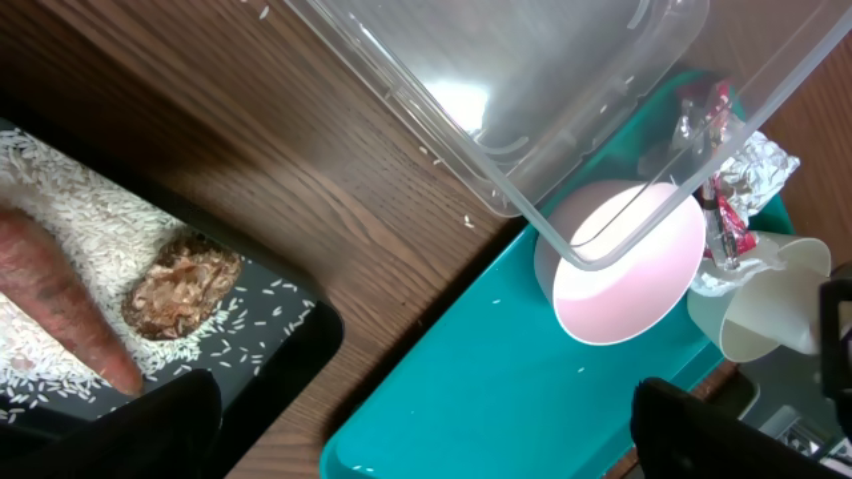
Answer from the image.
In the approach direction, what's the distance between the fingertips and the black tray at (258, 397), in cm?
~13.2 centimetres
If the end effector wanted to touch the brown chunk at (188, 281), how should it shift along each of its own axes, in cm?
left 12.0 centimetres, down 4.2 centimetres, forward 11.5 centimetres
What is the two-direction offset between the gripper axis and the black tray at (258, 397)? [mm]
left 107 millimetres, down 138 millimetres
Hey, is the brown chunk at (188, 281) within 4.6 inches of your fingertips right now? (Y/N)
N
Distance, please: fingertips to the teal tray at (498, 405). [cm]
~30.2 centimetres
